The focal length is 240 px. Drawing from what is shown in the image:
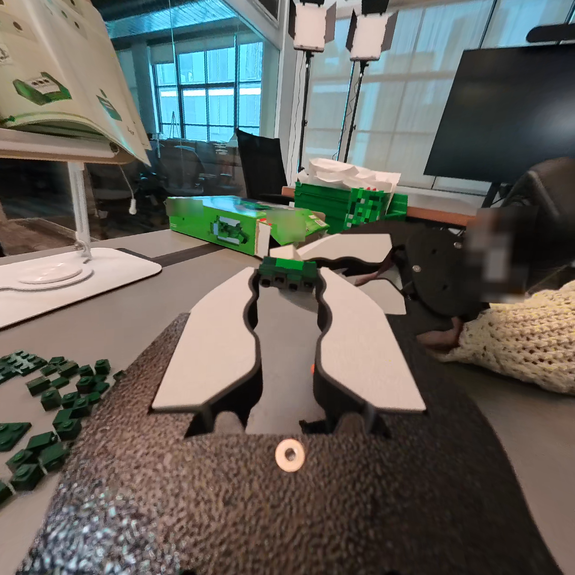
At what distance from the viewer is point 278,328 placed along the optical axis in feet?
0.909

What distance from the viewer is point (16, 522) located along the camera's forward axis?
11.6cm

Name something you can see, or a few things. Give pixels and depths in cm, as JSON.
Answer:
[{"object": "grey table", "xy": [131, 308], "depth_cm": 28.5}, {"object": "green box", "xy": [230, 227], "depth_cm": 48.6}, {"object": "white stand", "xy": [62, 274], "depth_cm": 31.3}, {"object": "instruction book", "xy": [53, 71], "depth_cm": 23.7}, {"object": "green built model", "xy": [364, 205], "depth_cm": 45.1}]

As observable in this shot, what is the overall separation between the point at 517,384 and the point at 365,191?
0.350 meters

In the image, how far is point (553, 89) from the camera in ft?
6.210

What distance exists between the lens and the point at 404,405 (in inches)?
2.48

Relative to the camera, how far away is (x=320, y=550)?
3.8cm

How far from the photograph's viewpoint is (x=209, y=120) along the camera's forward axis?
481.6 centimetres

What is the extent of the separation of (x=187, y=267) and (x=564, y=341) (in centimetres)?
45.5

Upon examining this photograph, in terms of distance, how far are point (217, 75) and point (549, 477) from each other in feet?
19.772

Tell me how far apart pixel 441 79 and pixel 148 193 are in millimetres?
4086

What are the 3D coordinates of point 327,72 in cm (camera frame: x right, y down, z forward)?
(61.6, -333.5, 374.5)

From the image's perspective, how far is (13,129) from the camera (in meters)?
0.237

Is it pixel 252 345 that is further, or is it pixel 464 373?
pixel 464 373

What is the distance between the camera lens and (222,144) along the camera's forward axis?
3982 mm

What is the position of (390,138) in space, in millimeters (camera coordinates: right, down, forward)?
(1568, -2260, 3667)

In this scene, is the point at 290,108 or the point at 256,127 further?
the point at 256,127
